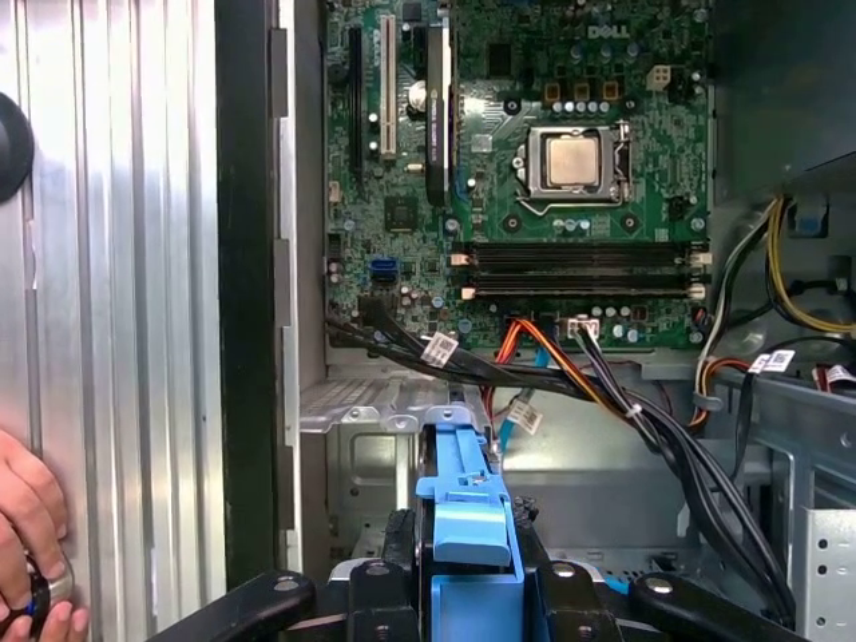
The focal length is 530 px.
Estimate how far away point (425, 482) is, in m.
0.15
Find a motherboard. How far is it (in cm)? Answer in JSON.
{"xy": [518, 173], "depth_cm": 33.9}
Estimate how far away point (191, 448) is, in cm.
37.1
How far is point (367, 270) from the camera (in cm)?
34.4
